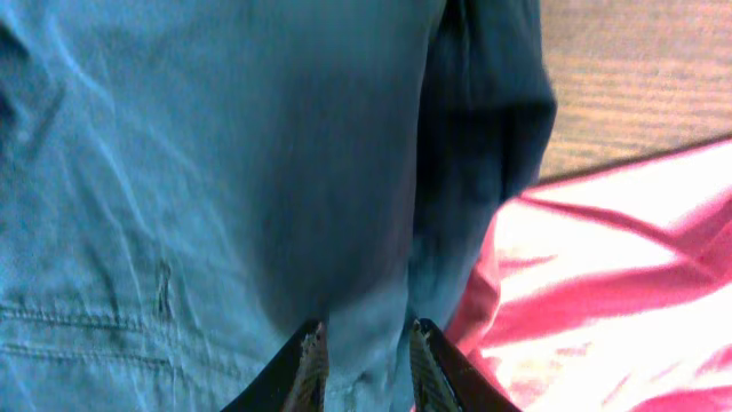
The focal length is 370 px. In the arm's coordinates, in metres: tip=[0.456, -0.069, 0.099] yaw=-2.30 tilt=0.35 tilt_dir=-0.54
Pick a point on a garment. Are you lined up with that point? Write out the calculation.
Garment: at (270, 152)
Spot straight below the gripper: (378, 263)
Offset right in the picture ≈ -0.050 m
Offset up in the picture ≈ 0.049 m
Picture right, in the arm's axes = (cos(yaw), sin(yaw)) = (cos(-2.30), sin(-2.30)) = (-0.666, -0.746)
Picture up, in the arm's axes = (-sin(yaw), cos(yaw)) = (0.746, -0.666)
Move = offset right × picture right + offset up × picture up = -0.050 × (-0.666, -0.746) + 0.049 × (0.746, -0.666) = (0.070, 0.005) m
New position = tip + move = (0.456, -0.069) + (0.070, 0.005) = (0.526, -0.064) m
Distance to move = √(0.070² + 0.005²) = 0.070 m
Lined up (within 0.02 m)? 0.070 ≥ 0.02, so no
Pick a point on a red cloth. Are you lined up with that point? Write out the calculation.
Red cloth: at (606, 258)
Spot straight below the gripper: (378, 263)
Offset right in the picture ≈ 0.115 m
Offset up in the picture ≈ -0.002 m
Picture right, in the arm's axes = (cos(yaw), sin(yaw)) = (cos(-2.30), sin(-2.30)) = (-0.666, -0.746)
Picture up, in the arm's axes = (-sin(yaw), cos(yaw)) = (0.746, -0.666)
Move = offset right × picture right + offset up × picture up = 0.115 × (-0.666, -0.746) + (-0.002) × (0.746, -0.666) = (-0.078, -0.084) m
New position = tip + move = (0.456, -0.069) + (-0.078, -0.084) = (0.378, -0.153) m
Distance to move = √((-0.078)² + (-0.084)²) = 0.115 m
Lined up (within 0.02 m)? 0.115 ≥ 0.02, so no
